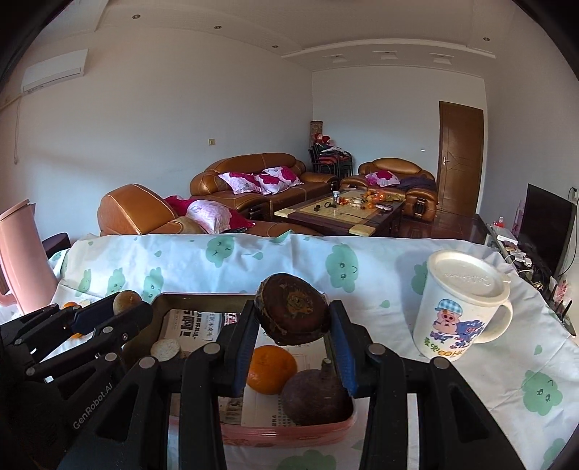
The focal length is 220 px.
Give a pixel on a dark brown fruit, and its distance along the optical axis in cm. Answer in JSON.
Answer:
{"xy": [291, 313], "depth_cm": 10.4}

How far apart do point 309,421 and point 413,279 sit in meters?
0.228

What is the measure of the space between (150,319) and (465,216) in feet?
15.338

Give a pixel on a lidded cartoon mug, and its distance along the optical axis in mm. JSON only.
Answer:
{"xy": [461, 306], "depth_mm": 143}

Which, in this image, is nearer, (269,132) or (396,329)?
(396,329)

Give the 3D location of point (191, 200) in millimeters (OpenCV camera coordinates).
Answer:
(-696, -340, 1410)

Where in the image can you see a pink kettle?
(16, 253)

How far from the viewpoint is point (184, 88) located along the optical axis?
1929mm

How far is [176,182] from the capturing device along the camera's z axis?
231.2 cm

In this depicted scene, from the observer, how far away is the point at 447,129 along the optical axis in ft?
9.353

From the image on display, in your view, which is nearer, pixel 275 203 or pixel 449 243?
pixel 449 243

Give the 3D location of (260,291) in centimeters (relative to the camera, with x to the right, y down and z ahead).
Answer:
(-1.7, 2.2, 11.2)

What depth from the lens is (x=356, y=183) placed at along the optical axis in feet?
10.726

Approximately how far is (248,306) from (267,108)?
3.836m

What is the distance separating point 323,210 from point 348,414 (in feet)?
5.594

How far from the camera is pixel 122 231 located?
1.079 metres

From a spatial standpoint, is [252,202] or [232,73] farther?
[232,73]

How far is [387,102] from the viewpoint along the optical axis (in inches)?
127.12

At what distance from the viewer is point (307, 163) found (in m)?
4.210

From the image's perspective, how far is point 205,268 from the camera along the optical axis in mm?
301
